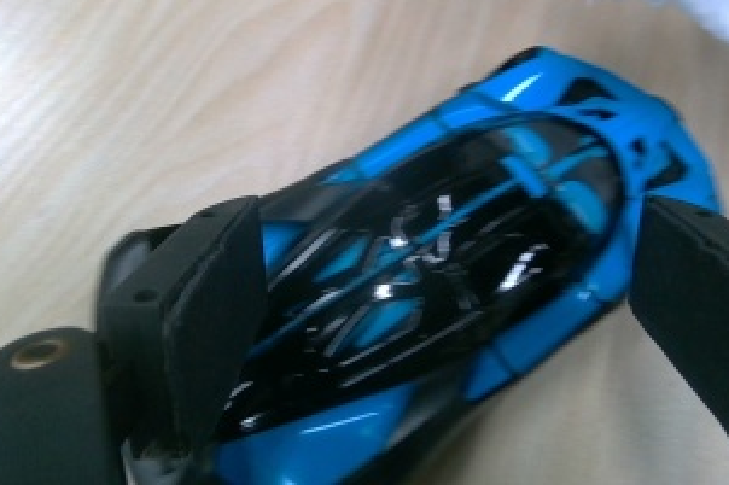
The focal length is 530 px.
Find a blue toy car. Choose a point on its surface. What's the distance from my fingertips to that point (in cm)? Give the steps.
Where the fingertips would meet: at (443, 230), depth ≈ 11.4 cm
Blue toy car: at (450, 244), depth ≈ 10.8 cm
Ahead = object depth - fingertip depth = 10.8 - 11.4 = -0.6 cm
Right of the fingertips ≈ 0.1 cm
Down from the fingertips ≈ 0.3 cm
Distance = √(ahead² + right² + down²) = √((-0.6)² + 0.1² + 0.3²) = 0.7 cm
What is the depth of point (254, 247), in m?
0.088
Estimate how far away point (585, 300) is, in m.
0.113
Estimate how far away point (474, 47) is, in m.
0.176
